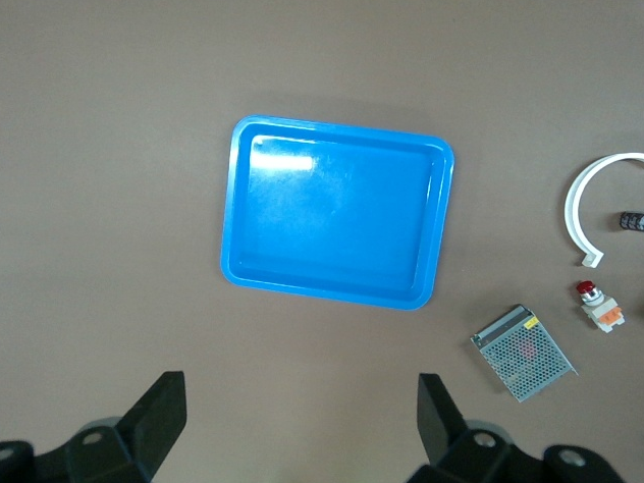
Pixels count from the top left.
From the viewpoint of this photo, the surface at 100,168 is 64.8 centimeters away.
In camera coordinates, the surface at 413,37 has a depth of 58.9 centimeters.
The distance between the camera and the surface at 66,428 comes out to 71.4 centimeters.
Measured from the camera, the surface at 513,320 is 60.7 centimeters away.
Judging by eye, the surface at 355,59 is 59.8 centimeters from the camera.
